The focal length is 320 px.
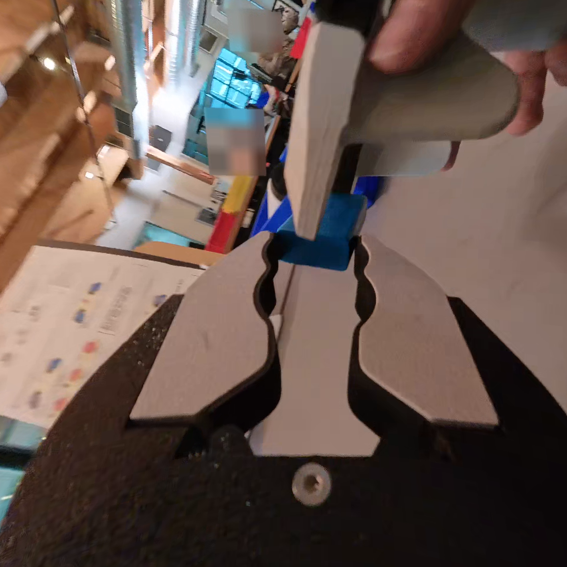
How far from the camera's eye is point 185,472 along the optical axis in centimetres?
5.4

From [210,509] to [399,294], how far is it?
6.6cm

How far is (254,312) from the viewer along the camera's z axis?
0.290 feet

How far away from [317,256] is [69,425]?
3.47 inches

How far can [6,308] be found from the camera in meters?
0.635

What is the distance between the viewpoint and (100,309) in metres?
0.584

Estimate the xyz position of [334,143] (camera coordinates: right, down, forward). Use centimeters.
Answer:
(1.5, -3.9, 8.6)

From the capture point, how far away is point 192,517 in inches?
1.94

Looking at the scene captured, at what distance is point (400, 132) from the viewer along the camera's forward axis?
84mm

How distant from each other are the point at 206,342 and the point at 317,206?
49 mm

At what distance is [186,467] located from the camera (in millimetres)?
55

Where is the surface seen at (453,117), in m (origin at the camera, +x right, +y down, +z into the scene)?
(0.046, -0.045, 0.080)

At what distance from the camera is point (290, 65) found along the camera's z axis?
336.6 cm

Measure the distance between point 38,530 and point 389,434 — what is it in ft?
0.184

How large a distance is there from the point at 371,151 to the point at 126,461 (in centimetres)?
16.1

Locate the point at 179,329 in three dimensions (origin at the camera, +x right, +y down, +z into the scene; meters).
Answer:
(-0.025, 0.011, 0.085)

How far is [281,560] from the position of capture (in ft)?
0.146
